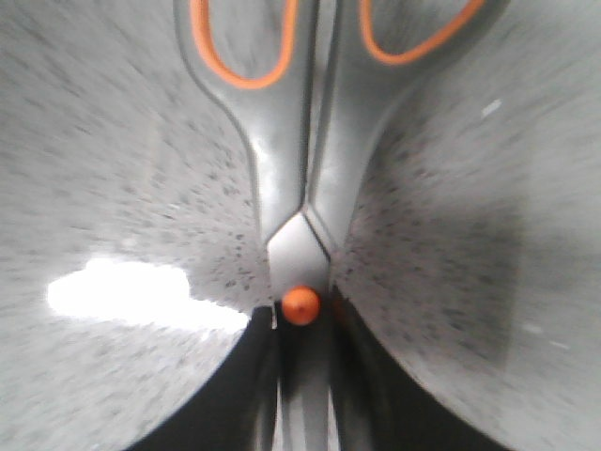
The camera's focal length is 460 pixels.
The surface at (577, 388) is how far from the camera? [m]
About 0.18 m from the camera.

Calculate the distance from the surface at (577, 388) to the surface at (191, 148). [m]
It's about 0.18 m.

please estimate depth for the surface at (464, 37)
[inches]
It's 4 in away.

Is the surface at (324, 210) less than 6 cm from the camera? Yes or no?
No

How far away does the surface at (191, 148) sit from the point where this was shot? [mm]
Its depth is about 177 mm.

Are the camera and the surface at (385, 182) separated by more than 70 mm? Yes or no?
Yes

